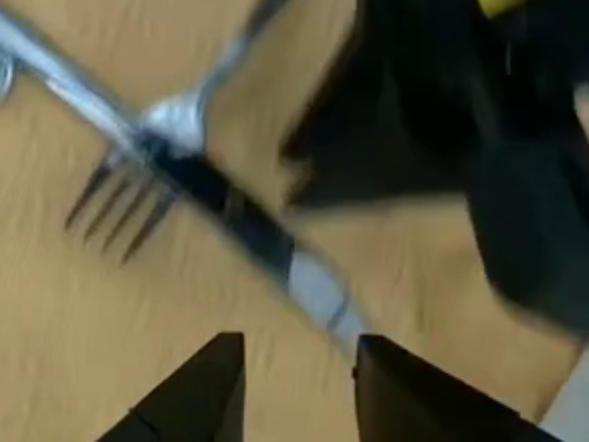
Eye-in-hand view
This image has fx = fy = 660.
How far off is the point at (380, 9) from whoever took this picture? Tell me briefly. Maybe 19.6 centimeters.
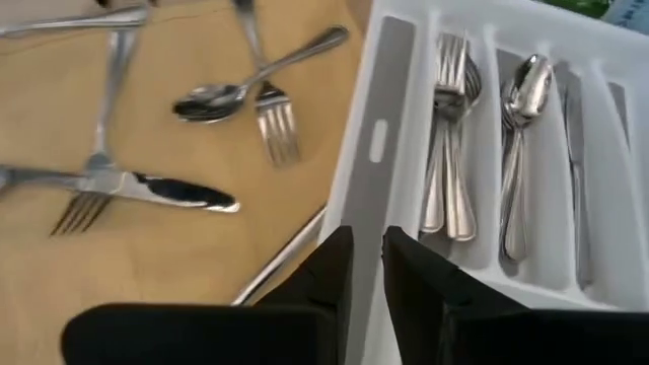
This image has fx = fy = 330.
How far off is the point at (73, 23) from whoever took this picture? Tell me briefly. Maybe 28.6 centimeters.
